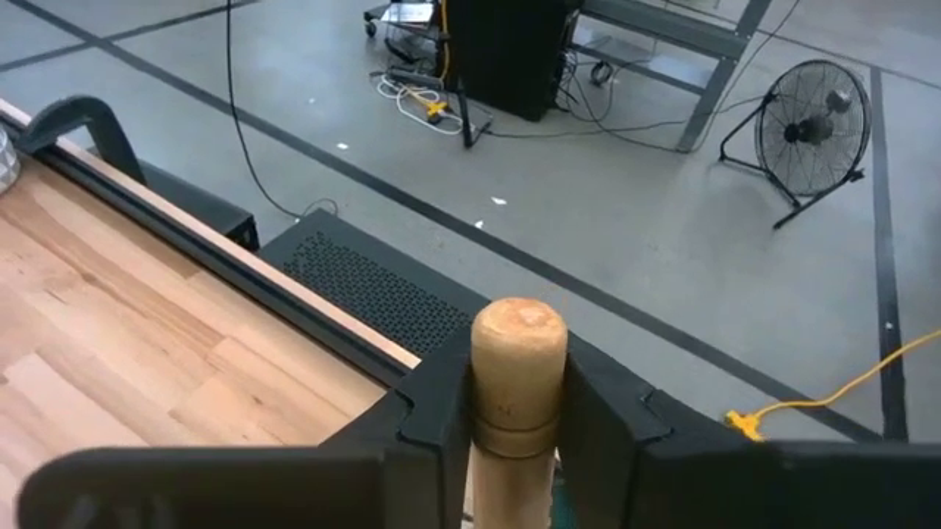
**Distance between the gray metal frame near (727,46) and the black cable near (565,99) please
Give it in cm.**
81.9 centimetres or so.

